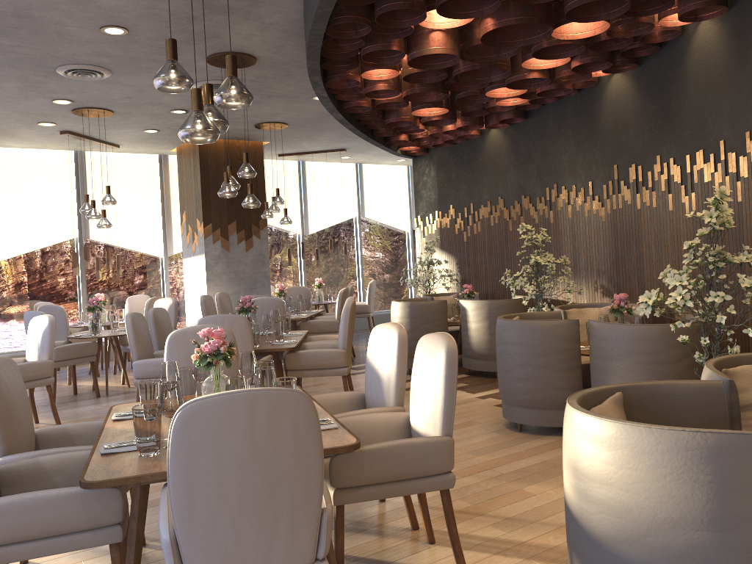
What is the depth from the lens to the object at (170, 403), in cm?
247.1
